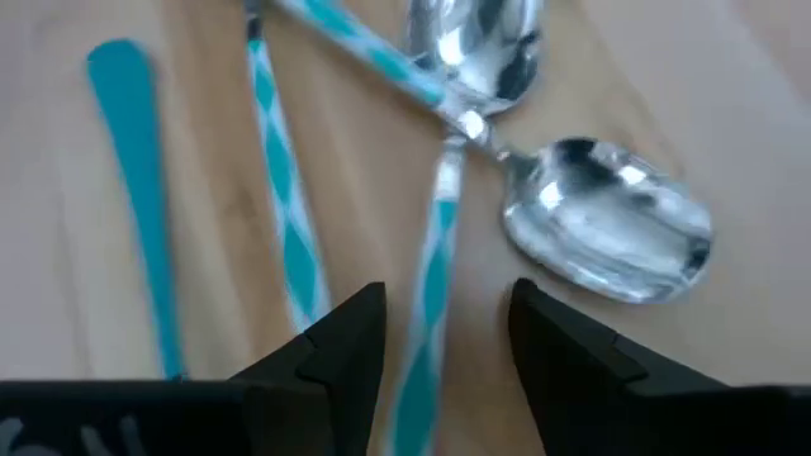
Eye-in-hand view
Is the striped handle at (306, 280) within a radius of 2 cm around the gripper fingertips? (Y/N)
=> N
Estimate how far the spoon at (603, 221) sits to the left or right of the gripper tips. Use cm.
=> right by 3.6
